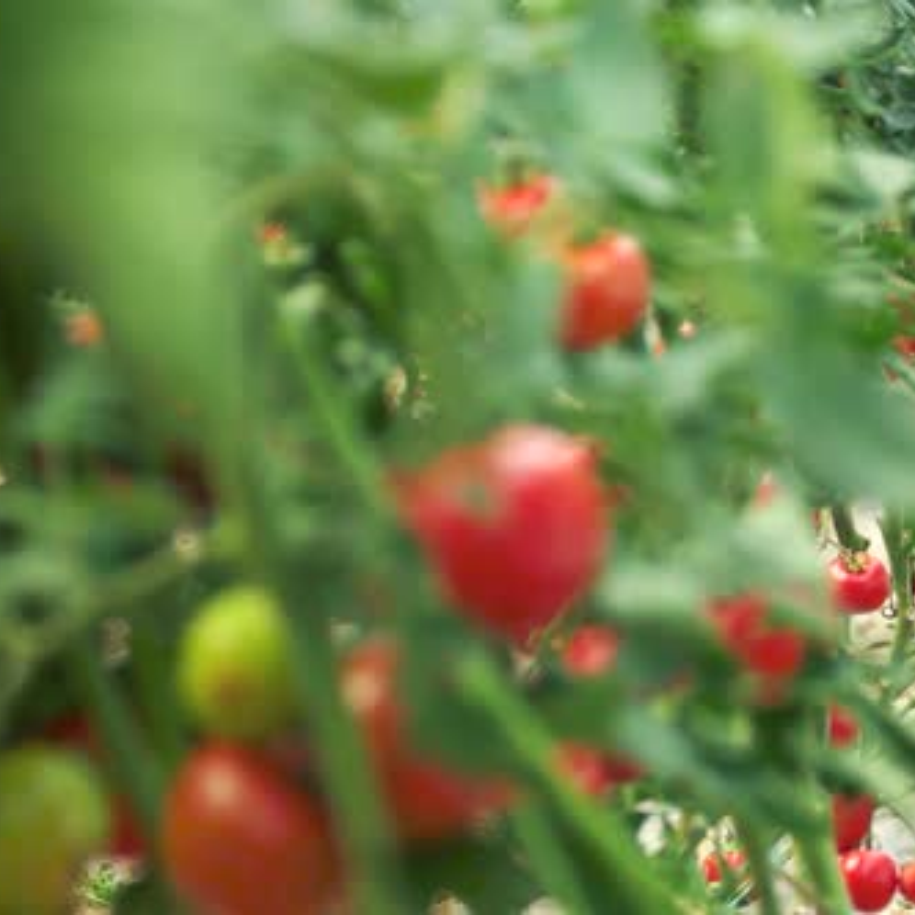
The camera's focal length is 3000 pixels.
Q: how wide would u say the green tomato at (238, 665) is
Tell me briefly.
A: 49 millimetres
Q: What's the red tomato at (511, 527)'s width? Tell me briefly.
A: 61 millimetres or so.
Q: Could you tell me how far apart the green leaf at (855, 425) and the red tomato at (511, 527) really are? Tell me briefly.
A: Around 114 millimetres.
